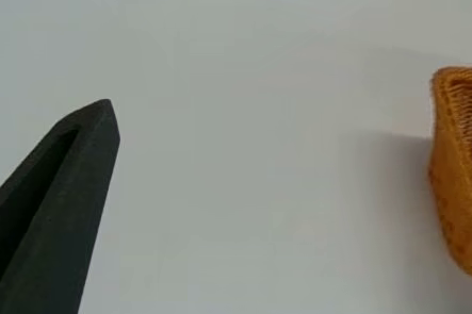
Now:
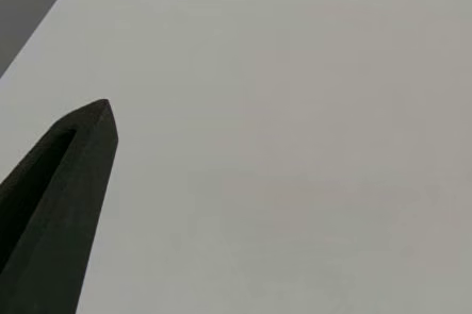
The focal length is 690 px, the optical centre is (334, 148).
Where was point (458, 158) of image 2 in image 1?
[221, 148]
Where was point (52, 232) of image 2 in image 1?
on the gripper
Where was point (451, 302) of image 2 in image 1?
[194, 275]
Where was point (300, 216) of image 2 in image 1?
hidden
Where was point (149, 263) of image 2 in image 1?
out of view
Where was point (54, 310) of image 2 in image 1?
on the gripper
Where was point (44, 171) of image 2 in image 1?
on the gripper
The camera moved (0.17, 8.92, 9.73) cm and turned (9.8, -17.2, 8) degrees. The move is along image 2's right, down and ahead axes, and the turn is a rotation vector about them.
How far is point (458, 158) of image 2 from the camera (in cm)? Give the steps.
Match in image 1: (221, 148)
Lens distortion: small
Without the rotation = (221, 148) rotated by (-9.8, 17.2, -8) degrees = (439, 269)
Parallax in y = 269 − 158 = 111 px
Pixels from centre = 269 − 148 = 121 px
Depth = (focal length × move down − pixels from centre × move ahead) / parallax = (690 × 8.92 − 121 × 9.73) / 111 = (6154.8 − 1177.33) / 111 = 4977.47 / 111 = 44.8 cm
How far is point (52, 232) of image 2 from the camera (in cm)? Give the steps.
Match in image 1: it moves with the camera, so can't triangulate
Estimated depth ≈ 9.0 cm
